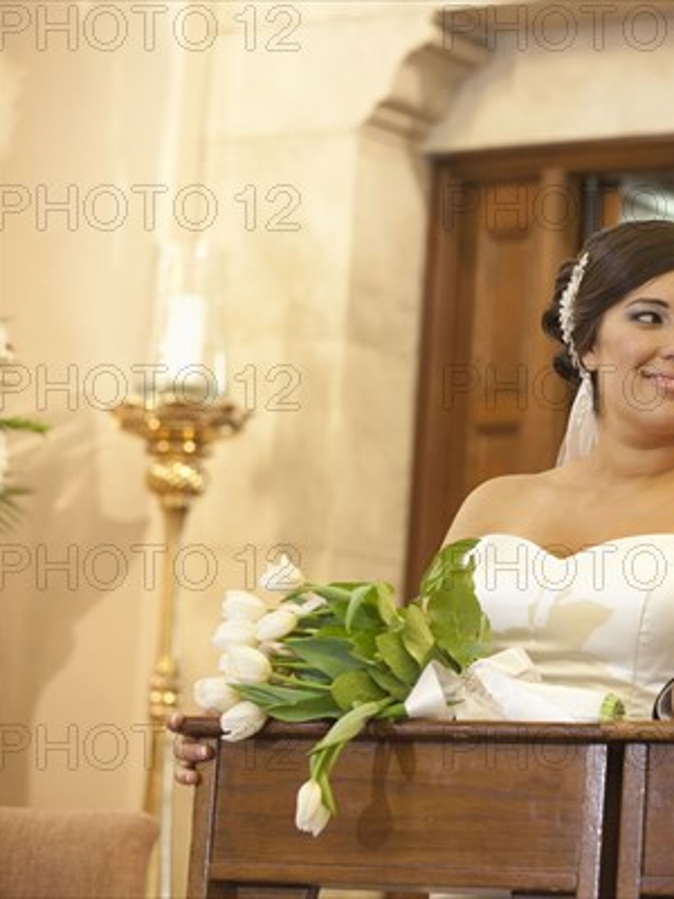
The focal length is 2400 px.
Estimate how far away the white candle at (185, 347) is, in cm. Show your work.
Edges: (188, 293), (186, 397)
True size ≈ 32.3 cm
Size in pixels = √((188 - 186)² + (397 - 293)²) = 104 px
Distance = focal length × true size / size in pixels = 2400 × 32.3 / 104 = 745.4 cm
